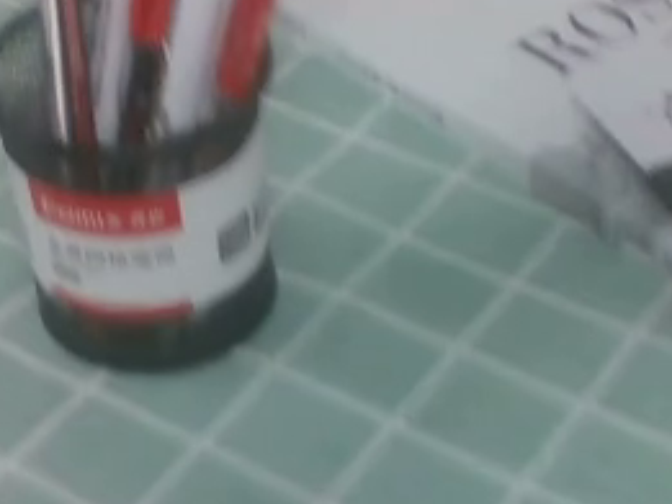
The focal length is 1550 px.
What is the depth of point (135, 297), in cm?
50.1
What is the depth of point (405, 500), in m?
0.49
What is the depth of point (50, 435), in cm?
50.7
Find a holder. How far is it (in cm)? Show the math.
Pixel: (148, 237)
Edge pixels: (17, 191), (264, 183)
Apparent size = √((264 − 17)² + (191 − 183)²) = 247 px
True size ≈ 7.8 cm
Depth = focal length × true size ÷ apparent size = 1550 × 7.8 ÷ 247 = 48.9 cm
